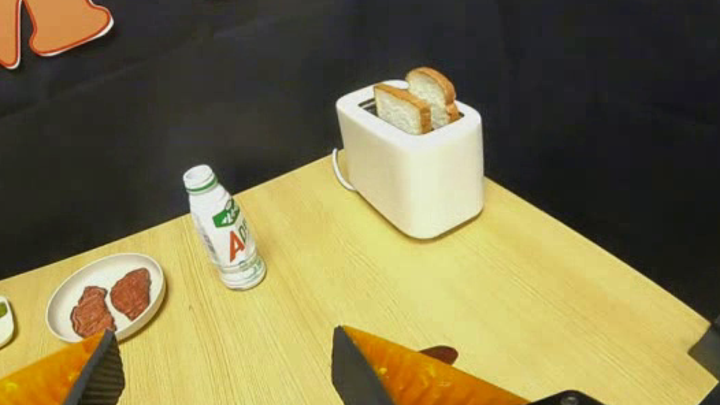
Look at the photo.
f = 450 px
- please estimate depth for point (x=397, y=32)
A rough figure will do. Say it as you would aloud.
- Eight hundred forty millimetres.
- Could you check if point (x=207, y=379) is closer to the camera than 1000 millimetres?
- Yes.
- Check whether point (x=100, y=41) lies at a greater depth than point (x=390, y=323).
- Yes.
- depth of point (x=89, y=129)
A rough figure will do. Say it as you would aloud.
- Six hundred sixty-one millimetres.
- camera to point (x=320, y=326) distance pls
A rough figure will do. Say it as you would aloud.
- Four hundred seventy-seven millimetres.
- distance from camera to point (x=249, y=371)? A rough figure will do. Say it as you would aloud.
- Four hundred thirty-five millimetres.
